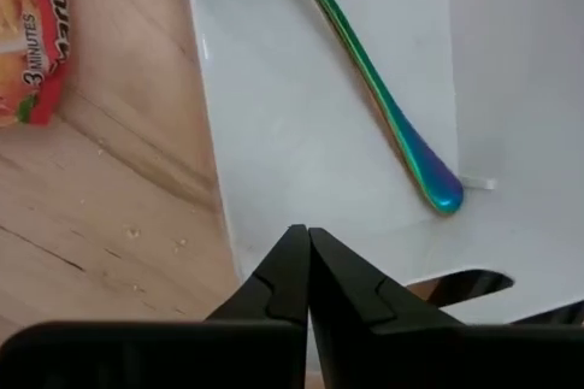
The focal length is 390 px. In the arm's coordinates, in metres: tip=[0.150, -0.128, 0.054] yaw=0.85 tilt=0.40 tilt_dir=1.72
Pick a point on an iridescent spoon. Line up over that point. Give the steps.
Iridescent spoon: pixel (438, 184)
Where the gripper would land: (256, 208)
Offset right in the image ≈ 0.088 m
Offset up in the image ≈ 0.009 m
Image right, in the arm's axes = (cos(yaw), sin(yaw)) = (cos(0.85), sin(0.85)) = (0.660, 0.751)
Image up, in the arm's axes = (-sin(yaw), cos(yaw)) = (-0.751, 0.660)
Move = offset right · image right + offset up · image up = 0.088 · (0.660, 0.751) + 0.009 · (-0.751, 0.660) = (0.051, 0.072) m
New position = tip + move = (0.150, -0.128) + (0.051, 0.072) = (0.201, -0.056) m
Length of the move = √(0.051² + 0.072²) = 0.088 m
Lined up before moving (within 0.02 m)? 0.088 ≥ 0.02, so no
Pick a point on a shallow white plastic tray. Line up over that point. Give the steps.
Shallow white plastic tray: pixel (519, 31)
Where the gripper would land: (256, 208)
Offset right in the image ≈ 0.100 m
Offset up in the image ≈ 0.074 m
Image right, in the arm's axes = (cos(yaw), sin(yaw)) = (cos(0.85), sin(0.85)) = (0.660, 0.751)
Image up, in the arm's axes = (-sin(yaw), cos(yaw)) = (-0.751, 0.660)
Move = offset right · image right + offset up · image up = 0.100 · (0.660, 0.751) + 0.074 · (-0.751, 0.660) = (0.010, 0.124) m
New position = tip + move = (0.150, -0.128) + (0.010, 0.124) = (0.160, -0.004) m
Length of the move = √(0.010² + 0.124²) = 0.124 m
Lined up before moving (within 0.02 m)? 0.124 ≥ 0.02, so no
